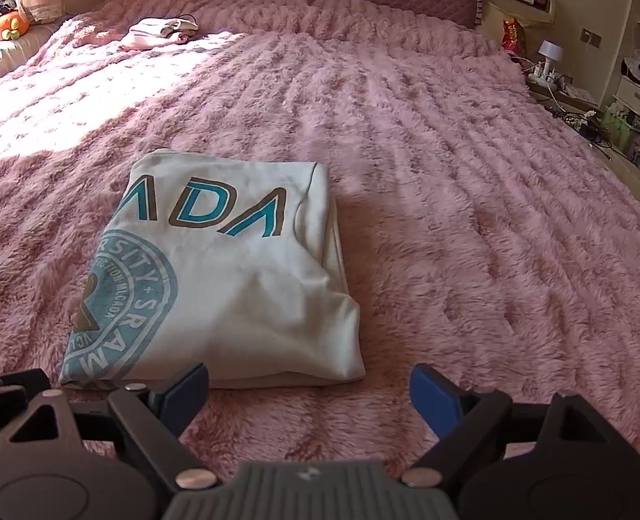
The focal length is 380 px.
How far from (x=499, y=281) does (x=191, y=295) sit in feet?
0.990

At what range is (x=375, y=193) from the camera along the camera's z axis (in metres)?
0.487

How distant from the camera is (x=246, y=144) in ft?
1.861

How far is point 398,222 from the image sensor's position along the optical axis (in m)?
0.444

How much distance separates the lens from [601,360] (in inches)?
12.33

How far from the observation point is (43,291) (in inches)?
12.19

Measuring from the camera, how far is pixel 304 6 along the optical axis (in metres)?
1.484

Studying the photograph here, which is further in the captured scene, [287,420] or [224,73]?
[224,73]

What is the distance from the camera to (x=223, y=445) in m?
0.233

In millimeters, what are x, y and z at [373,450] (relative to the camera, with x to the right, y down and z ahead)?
(39, 133, 245)

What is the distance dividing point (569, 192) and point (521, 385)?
47.1 cm

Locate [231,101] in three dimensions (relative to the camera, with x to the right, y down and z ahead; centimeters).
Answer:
(-17.5, -31.9, 70.7)

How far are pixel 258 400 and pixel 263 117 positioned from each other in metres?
0.533

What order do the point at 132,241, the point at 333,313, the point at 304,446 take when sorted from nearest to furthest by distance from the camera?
the point at 304,446
the point at 333,313
the point at 132,241

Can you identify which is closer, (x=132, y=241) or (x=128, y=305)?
(x=128, y=305)

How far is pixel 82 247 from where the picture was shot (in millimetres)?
366

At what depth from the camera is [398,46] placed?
143.7cm

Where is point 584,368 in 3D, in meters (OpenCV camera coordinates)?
(0.268, 0.105, 0.307)

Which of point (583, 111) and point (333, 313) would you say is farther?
point (583, 111)

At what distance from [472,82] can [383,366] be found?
1.158 metres

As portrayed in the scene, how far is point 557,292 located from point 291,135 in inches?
18.03

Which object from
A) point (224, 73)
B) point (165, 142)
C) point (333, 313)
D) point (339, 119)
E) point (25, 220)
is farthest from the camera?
point (224, 73)

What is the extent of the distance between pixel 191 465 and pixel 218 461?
0.646ft
